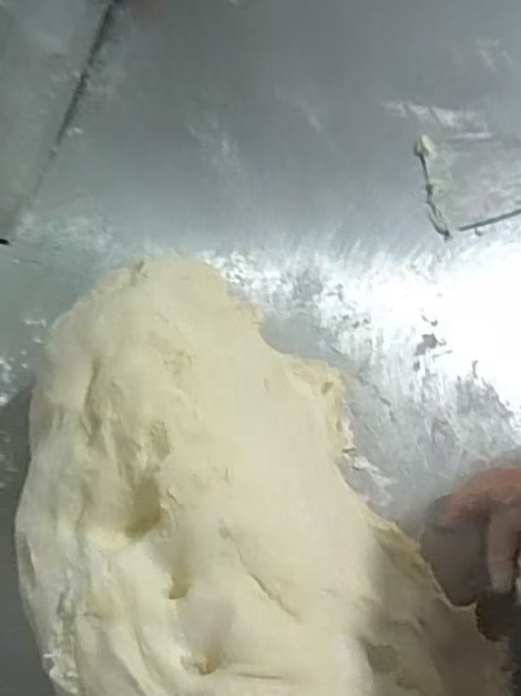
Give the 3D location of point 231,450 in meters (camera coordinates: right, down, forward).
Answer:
(-0.014, 0.050, 0.293)

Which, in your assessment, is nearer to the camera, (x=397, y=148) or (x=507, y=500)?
(x=507, y=500)

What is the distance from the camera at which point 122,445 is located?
279 millimetres

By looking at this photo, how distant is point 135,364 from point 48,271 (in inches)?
7.09

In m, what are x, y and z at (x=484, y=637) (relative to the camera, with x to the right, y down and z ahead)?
(0.132, 0.171, 0.353)

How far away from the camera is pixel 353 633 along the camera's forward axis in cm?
26.3

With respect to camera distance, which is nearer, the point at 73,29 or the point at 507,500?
the point at 507,500

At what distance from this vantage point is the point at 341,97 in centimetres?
49.9

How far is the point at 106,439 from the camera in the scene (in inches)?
11.08

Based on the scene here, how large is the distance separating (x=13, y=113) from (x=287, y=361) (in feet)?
0.93

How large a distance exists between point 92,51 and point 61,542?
37.6cm

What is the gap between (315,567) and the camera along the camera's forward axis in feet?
0.89

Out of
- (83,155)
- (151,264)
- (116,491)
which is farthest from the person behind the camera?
(83,155)

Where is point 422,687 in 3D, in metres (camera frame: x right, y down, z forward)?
(0.078, 0.163, 0.283)

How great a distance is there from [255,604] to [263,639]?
15mm

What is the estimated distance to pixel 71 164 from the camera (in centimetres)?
46.6

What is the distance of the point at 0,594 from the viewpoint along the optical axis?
36.4cm

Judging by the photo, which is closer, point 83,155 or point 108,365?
point 108,365

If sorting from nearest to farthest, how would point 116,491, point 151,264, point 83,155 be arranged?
1. point 116,491
2. point 151,264
3. point 83,155

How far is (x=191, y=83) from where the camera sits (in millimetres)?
491

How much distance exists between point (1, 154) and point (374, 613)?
15.59 inches

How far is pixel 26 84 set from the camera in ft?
1.58

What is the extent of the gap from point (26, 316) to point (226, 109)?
0.21m
